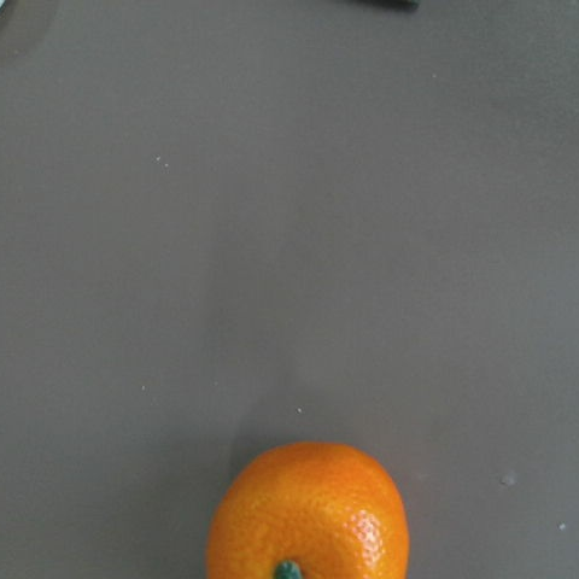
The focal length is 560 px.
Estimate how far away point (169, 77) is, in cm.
25.2
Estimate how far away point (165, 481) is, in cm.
24.3
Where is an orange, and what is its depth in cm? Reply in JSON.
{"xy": [315, 512], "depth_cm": 18.4}
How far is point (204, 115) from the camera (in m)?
0.249
